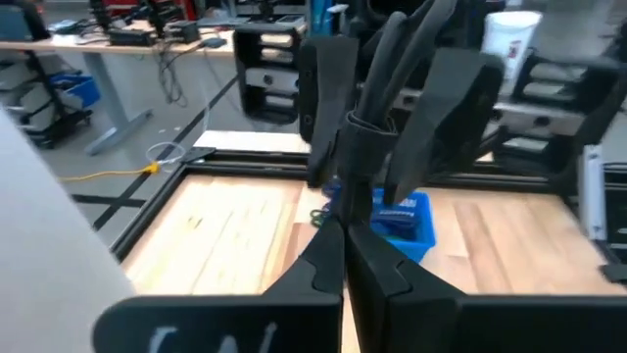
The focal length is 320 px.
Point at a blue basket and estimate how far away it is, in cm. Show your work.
Pixel: (85, 89)
Endpoints: (65, 74), (96, 100)
Apparent size = sqrt((96 - 65)**2 + (100 - 74)**2) = 40 px
Actual size ~ 36.6 cm
Distance = focal length * actual size / apparent size = 320 * 36.6 / 40 = 292.8 cm
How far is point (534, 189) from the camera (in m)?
0.59
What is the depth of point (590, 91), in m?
0.14
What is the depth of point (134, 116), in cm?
284.6
